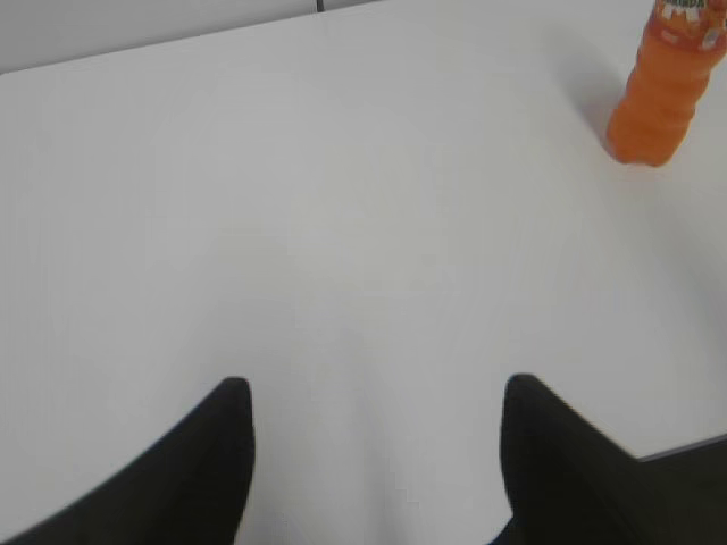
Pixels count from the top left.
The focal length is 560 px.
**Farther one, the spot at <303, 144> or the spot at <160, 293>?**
the spot at <303, 144>

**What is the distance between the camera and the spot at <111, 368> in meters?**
0.378m

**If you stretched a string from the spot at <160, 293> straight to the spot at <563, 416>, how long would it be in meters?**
0.365m

